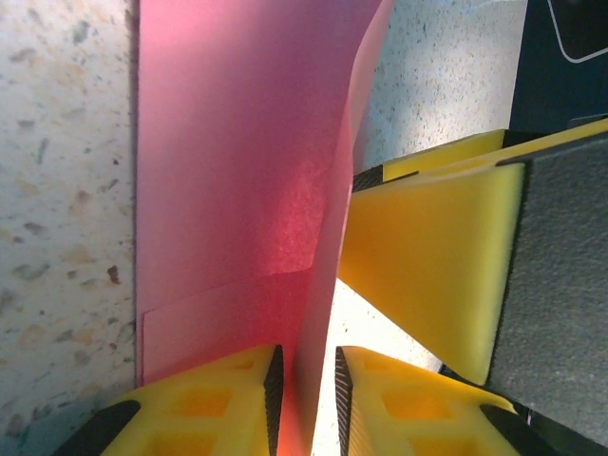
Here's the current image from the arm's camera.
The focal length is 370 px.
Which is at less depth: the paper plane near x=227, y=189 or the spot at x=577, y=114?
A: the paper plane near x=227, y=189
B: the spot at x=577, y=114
A: the paper plane near x=227, y=189
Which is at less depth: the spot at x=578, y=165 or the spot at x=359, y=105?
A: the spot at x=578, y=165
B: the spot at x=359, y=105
A: the spot at x=578, y=165
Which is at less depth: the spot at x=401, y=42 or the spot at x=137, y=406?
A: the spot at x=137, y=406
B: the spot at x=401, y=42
A: the spot at x=137, y=406
